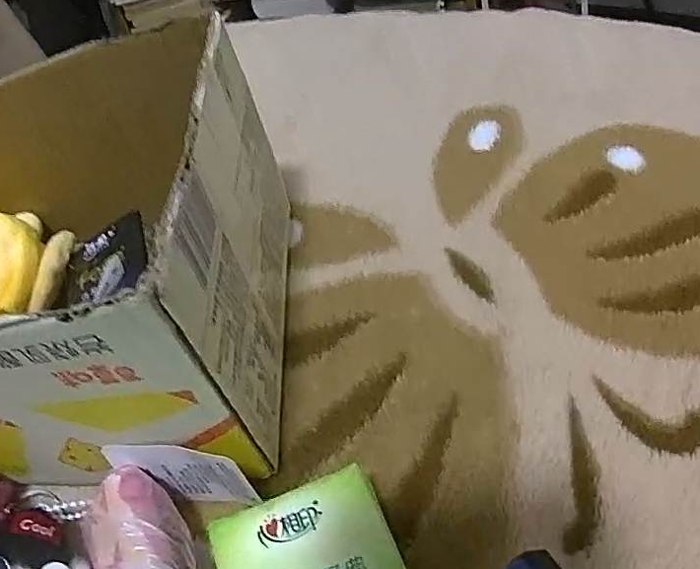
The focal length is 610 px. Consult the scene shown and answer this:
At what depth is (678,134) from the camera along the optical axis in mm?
301

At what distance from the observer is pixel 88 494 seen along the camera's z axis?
21.8 centimetres

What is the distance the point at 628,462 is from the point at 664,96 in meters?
0.250

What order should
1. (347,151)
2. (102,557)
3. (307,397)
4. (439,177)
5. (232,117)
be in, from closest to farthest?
1. (102,557)
2. (232,117)
3. (307,397)
4. (439,177)
5. (347,151)

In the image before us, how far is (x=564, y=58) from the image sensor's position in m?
0.379

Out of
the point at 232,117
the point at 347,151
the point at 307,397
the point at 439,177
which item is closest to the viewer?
the point at 232,117

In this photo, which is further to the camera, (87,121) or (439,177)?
(439,177)

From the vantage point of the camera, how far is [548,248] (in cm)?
25.9

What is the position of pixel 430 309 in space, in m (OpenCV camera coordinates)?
(0.033, 0.010, 0.249)

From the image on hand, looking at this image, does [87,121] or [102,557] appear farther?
[87,121]

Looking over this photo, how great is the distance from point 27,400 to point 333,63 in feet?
1.090

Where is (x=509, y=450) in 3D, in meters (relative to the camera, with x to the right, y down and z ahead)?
(0.057, 0.056, 0.203)

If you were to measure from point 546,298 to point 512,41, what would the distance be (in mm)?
246

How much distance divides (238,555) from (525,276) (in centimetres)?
16.1

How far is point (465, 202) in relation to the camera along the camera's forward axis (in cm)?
28.7

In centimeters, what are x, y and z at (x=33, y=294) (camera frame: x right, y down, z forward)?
(-14.8, 0.1, 26.0)

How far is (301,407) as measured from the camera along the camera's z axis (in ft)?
0.752

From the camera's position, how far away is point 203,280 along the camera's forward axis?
0.518 ft

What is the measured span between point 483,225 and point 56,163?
20.2 centimetres

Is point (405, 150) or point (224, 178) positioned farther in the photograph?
point (405, 150)

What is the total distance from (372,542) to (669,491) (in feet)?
0.352

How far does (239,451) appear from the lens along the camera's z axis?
0.636ft

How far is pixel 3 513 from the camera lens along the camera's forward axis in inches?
7.51
